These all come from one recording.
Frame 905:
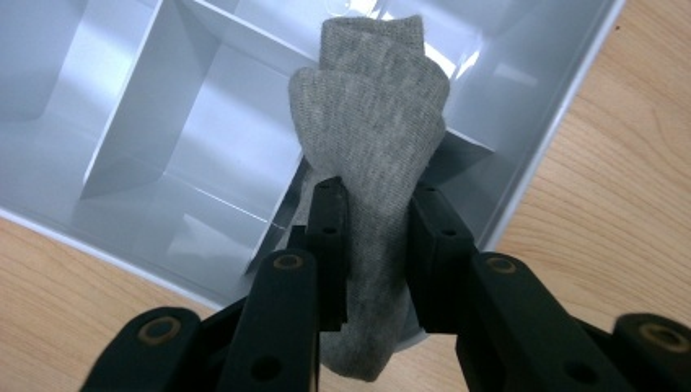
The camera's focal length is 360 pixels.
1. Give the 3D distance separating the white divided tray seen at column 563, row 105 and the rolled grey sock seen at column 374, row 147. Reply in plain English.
Measured point to point, the white divided tray seen at column 563, row 105 and the rolled grey sock seen at column 374, row 147 are 2.3 in apart.
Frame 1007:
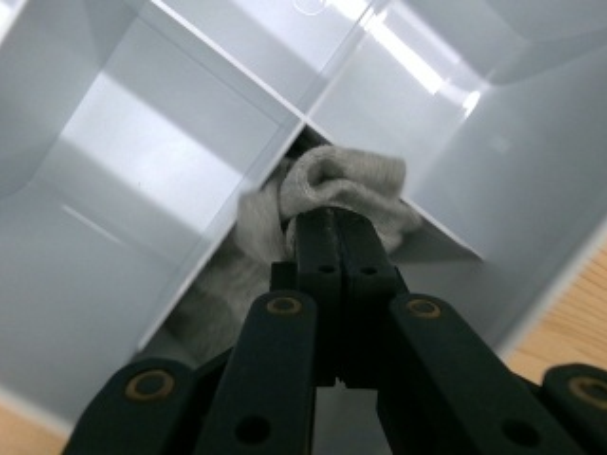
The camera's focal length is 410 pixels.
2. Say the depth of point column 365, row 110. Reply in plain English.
Looking through the camera, point column 365, row 110 is about 5.9 in away.
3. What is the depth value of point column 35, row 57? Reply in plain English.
The camera is separated from point column 35, row 57 by 3.9 in.
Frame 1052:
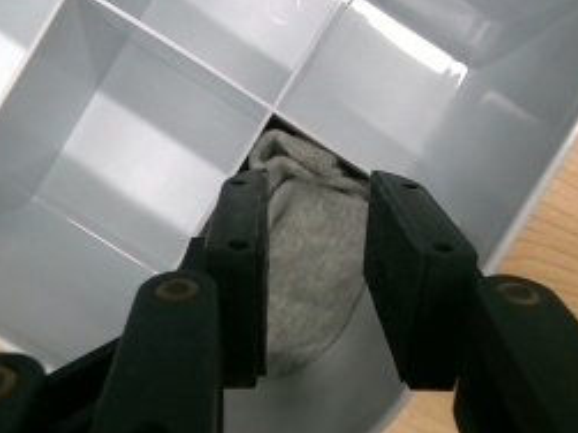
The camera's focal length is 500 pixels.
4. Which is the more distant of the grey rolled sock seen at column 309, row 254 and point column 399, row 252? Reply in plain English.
Of the grey rolled sock seen at column 309, row 254 and point column 399, row 252, the more distant from the viewpoint is the grey rolled sock seen at column 309, row 254.
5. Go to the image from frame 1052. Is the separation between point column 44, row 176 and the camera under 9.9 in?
yes
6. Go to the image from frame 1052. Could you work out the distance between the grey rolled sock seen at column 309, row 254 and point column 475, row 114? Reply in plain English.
The 3D distance between the grey rolled sock seen at column 309, row 254 and point column 475, row 114 comes to 2.9 in.
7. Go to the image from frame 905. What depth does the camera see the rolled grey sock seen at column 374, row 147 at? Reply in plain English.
The photo places the rolled grey sock seen at column 374, row 147 at a depth of 3.4 in.
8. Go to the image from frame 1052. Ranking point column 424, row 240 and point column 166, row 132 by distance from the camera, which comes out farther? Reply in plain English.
Of point column 424, row 240 and point column 166, row 132, the more distant from the viewpoint is point column 166, row 132.
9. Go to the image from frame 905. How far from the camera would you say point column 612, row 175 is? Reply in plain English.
The depth of point column 612, row 175 is 7.2 in.
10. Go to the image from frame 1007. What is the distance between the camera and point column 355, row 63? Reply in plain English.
Looking through the camera, point column 355, row 63 is about 5.7 in away.
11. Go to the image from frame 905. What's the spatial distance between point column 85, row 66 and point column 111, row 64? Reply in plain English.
A string stretched from point column 85, row 66 to point column 111, row 64 would measure 0.5 in.
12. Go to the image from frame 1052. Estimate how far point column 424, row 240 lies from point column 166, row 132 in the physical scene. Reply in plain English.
The Euclidean distance from point column 166, row 132 to point column 424, row 240 measures 5.1 in.
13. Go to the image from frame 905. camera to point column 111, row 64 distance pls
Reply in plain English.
The z-distance from the camera to point column 111, row 64 is 6.5 in.
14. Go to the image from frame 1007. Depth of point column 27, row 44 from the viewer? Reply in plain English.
The range from the camera to point column 27, row 44 is 3.7 in.
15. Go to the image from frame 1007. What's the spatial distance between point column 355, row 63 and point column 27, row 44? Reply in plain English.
Point column 355, row 63 and point column 27, row 44 are 3.9 in apart.
